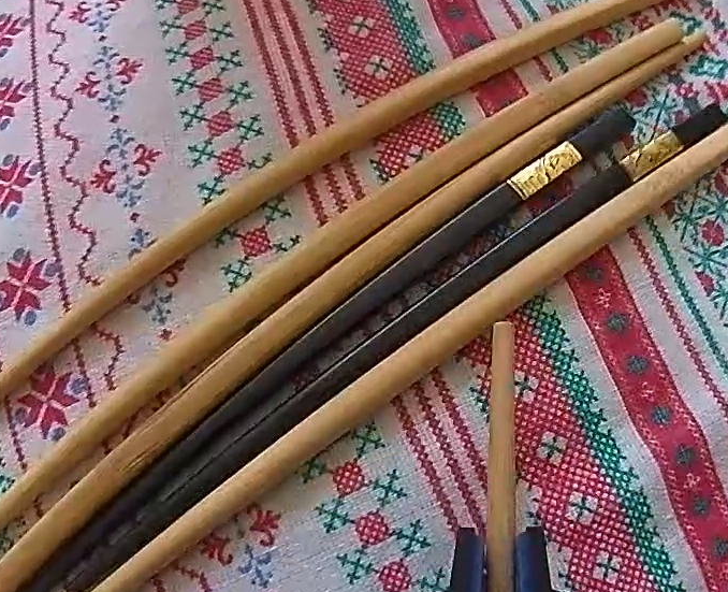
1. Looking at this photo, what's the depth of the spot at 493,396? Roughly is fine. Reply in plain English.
The spot at 493,396 sits 13 cm from the camera.
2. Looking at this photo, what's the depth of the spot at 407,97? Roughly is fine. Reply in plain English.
The spot at 407,97 sits 16 cm from the camera.
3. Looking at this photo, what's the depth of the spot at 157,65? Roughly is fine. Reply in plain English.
The spot at 157,65 sits 16 cm from the camera.
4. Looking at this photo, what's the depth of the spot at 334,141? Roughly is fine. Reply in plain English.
The spot at 334,141 sits 15 cm from the camera.
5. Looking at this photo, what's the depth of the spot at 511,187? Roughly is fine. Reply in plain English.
The spot at 511,187 sits 15 cm from the camera.
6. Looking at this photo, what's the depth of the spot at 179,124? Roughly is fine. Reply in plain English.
The spot at 179,124 sits 16 cm from the camera.
